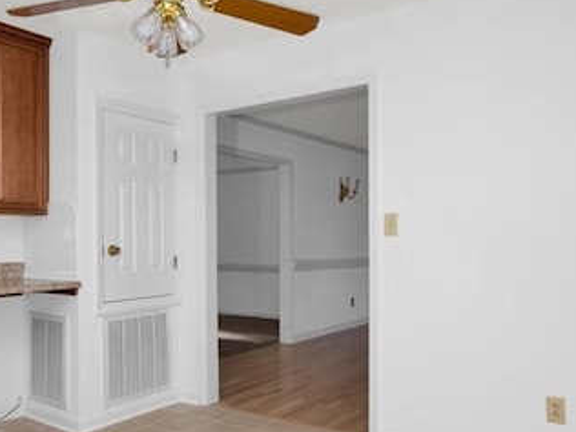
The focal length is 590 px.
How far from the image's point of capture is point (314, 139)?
6.96 metres

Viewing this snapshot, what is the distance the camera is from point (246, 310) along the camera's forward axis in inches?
325

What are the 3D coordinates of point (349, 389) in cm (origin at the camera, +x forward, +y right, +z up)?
(441, 46, -132)

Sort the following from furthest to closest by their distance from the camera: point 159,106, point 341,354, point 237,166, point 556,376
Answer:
point 237,166 → point 341,354 → point 159,106 → point 556,376

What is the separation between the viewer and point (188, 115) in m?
4.12

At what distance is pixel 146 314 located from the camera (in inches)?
151

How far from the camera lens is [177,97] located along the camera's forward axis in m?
4.13

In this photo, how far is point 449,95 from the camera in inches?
120

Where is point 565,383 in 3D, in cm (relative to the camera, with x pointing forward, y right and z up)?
(269, 127, -77)

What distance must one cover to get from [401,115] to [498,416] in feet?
5.27

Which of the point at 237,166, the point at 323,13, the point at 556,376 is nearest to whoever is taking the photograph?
the point at 556,376

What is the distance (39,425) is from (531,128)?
3.24 metres

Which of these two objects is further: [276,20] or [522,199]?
[522,199]

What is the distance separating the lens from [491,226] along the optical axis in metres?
2.90

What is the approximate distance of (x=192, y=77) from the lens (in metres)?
4.10

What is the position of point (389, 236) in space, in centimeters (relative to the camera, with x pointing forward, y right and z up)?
(321, 55, -11)

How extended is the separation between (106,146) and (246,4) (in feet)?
5.79

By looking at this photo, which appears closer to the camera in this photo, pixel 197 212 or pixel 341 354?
pixel 197 212

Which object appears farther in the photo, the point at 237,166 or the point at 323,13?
the point at 237,166

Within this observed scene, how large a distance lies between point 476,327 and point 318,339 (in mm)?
3823

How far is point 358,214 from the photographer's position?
8.15 metres

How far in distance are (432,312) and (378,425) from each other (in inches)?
28.0

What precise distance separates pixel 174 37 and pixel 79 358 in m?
2.12
